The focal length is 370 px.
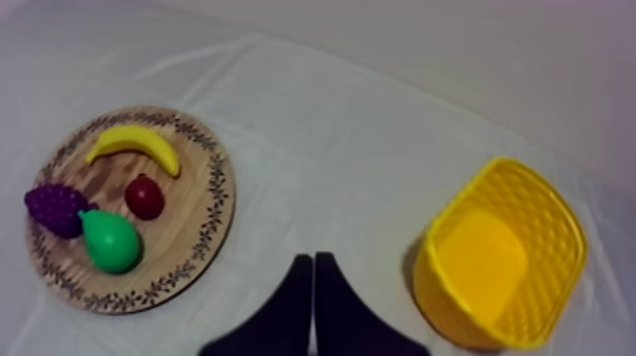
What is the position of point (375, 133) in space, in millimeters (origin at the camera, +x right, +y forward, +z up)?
(66, 523, 65)

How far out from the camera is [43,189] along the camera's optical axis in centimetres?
35.6

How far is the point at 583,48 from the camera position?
1.378 ft

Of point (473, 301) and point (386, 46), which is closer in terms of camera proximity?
point (473, 301)

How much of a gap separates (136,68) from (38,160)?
22.3cm

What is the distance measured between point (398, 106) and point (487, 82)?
152 mm

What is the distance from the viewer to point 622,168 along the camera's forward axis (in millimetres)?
509

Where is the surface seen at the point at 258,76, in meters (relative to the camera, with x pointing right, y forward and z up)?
(-0.110, 0.554, 0.161)

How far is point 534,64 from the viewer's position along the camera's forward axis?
478 millimetres

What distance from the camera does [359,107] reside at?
545 mm

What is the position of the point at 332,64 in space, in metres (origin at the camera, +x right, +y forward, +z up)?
(0.006, 0.587, 0.189)

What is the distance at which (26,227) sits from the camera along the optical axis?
0.362 meters

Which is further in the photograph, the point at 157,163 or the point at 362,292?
the point at 157,163

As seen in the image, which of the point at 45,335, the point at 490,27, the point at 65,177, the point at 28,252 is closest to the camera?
the point at 45,335

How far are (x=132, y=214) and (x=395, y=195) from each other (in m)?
0.335

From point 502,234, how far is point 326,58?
39.2 centimetres

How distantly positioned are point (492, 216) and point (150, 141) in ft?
1.518

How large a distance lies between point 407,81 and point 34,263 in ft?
2.019

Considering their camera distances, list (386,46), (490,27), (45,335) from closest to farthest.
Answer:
(45,335) → (490,27) → (386,46)

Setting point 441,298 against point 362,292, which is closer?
point 441,298

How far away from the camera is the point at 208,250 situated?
38.9 cm

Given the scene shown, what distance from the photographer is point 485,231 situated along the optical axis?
1.507 feet

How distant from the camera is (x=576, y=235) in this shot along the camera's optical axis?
0.370 m
